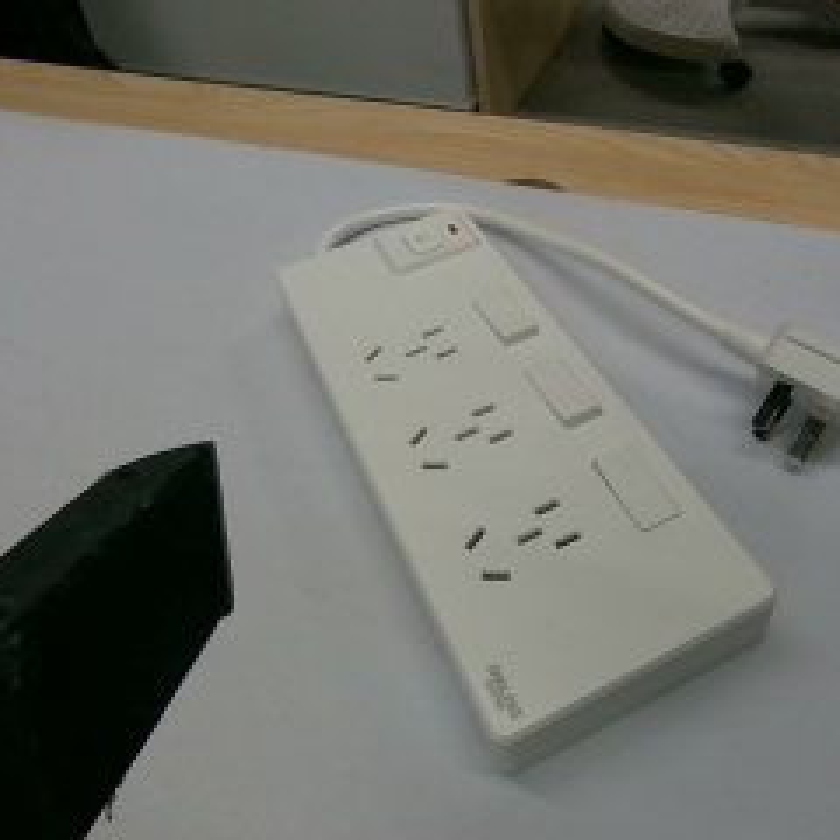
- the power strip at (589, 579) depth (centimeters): 21
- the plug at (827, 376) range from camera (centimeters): 24
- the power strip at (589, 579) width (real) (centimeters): 8
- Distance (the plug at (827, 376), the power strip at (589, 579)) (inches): 4
